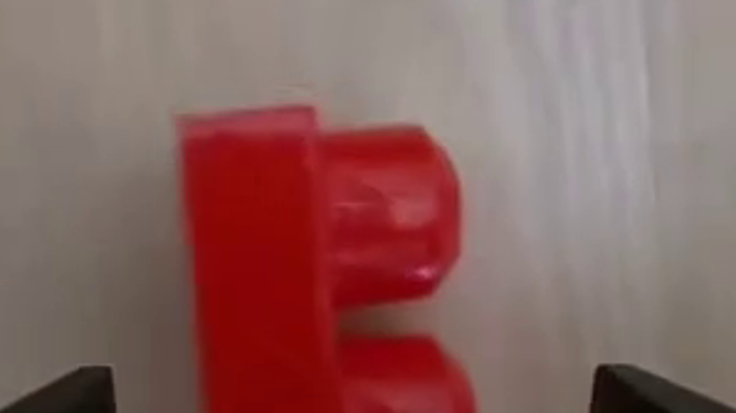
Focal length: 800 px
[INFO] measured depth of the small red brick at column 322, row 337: 104 mm.
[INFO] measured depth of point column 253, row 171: 103 mm.
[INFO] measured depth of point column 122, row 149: 135 mm.
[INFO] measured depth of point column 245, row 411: 103 mm.
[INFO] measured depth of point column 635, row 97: 136 mm.
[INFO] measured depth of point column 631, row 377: 103 mm.
